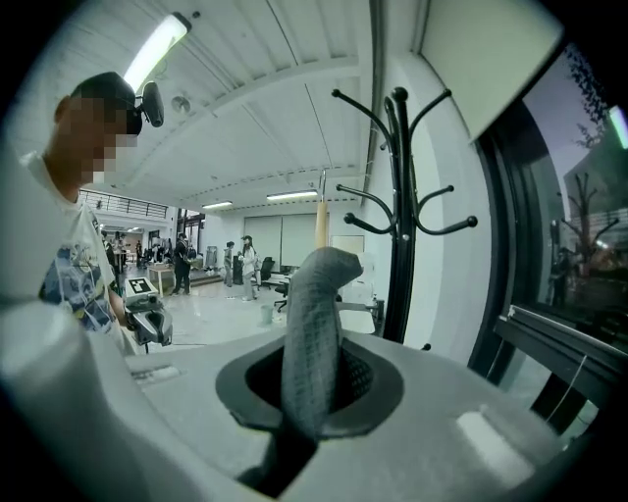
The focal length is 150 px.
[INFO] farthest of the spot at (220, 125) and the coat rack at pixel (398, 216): The spot at (220, 125)
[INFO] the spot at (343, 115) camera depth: 1.36 m
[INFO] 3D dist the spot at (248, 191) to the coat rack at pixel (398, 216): 3.93 m
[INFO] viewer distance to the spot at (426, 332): 0.42 m
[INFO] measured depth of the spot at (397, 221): 0.27 m
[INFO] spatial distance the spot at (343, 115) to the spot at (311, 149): 0.82 m
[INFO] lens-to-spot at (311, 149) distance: 2.08 m
